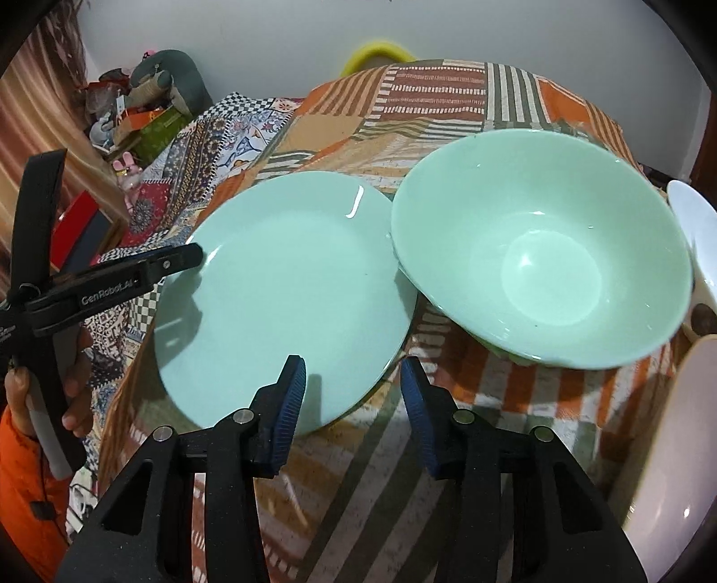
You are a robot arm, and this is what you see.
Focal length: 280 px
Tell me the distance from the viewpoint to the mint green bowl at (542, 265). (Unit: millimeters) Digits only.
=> 120
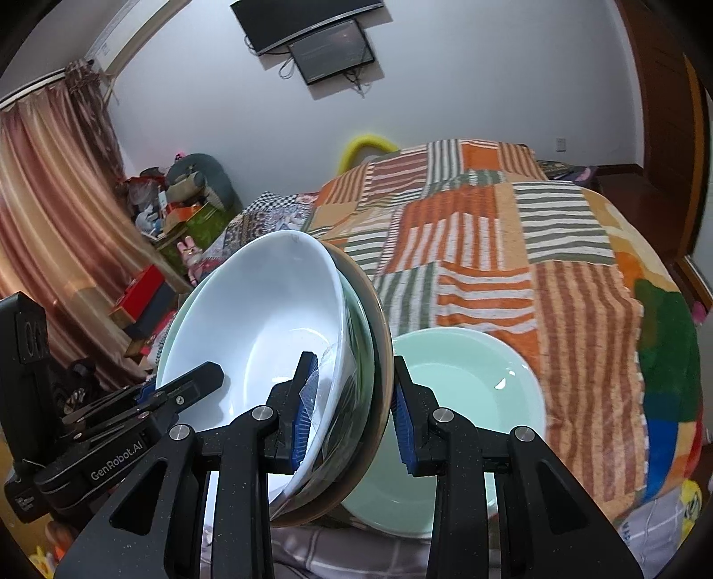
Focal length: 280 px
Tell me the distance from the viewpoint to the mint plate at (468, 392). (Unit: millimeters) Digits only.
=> 208
